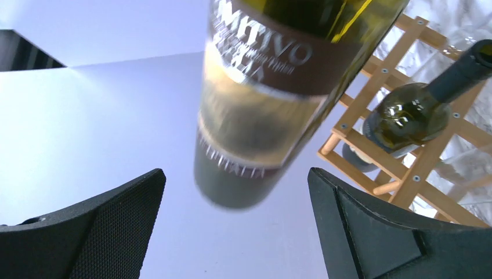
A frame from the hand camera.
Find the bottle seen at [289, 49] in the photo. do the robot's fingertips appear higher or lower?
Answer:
lower
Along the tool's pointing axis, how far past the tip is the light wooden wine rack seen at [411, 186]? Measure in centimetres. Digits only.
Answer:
6.7
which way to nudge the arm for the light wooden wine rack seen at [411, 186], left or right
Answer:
right
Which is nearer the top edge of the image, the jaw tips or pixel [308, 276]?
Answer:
the jaw tips
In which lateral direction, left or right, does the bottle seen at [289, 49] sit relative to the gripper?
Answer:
right
